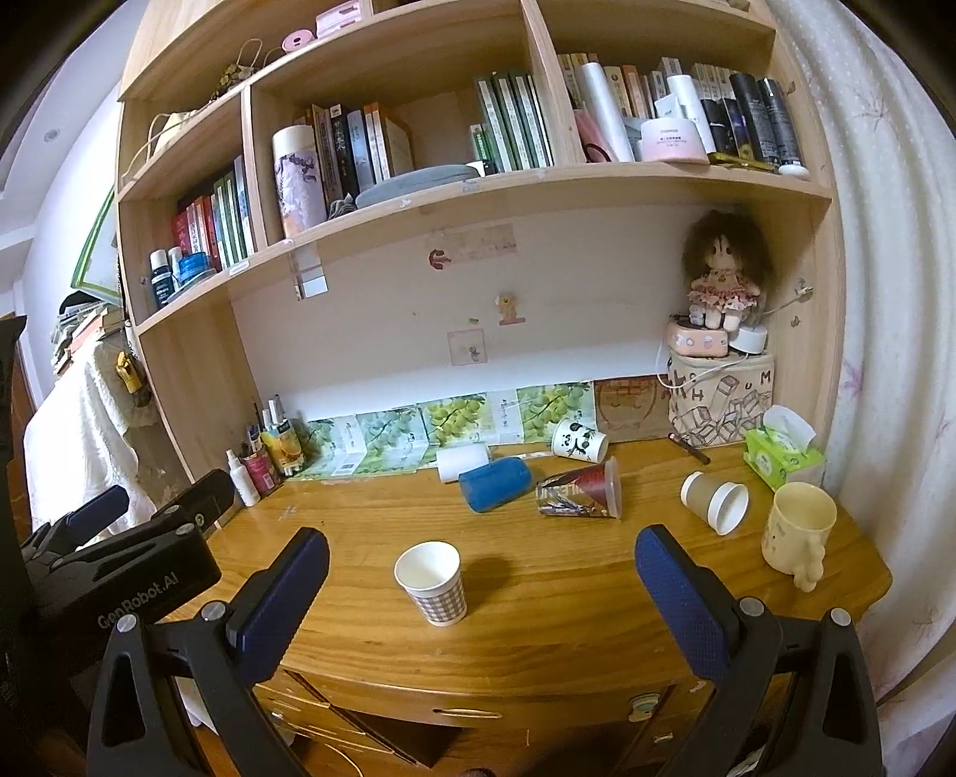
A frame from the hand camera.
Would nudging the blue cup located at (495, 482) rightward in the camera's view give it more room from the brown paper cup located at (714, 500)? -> no
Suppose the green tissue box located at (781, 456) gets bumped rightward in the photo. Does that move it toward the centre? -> no
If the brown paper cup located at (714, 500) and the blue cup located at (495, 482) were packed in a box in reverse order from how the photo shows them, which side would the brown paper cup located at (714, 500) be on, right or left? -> left
